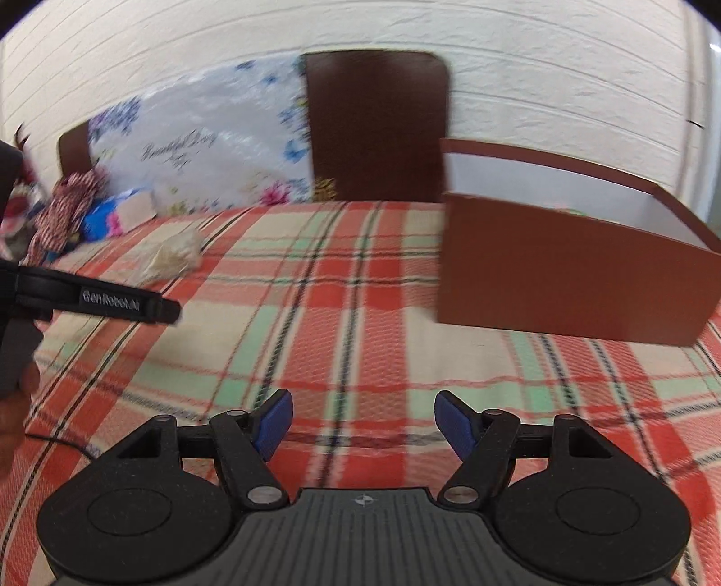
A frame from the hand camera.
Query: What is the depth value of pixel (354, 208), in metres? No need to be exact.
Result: It's roughly 0.45 m from the lens.
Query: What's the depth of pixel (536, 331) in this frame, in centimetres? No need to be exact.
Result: It's about 24 cm away.
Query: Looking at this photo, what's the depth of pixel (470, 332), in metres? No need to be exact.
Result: About 0.25 m from the camera.
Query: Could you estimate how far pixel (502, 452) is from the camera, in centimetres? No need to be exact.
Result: 7 cm, roughly.
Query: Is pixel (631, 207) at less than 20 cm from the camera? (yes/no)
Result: No
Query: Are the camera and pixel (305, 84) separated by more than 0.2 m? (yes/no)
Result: Yes
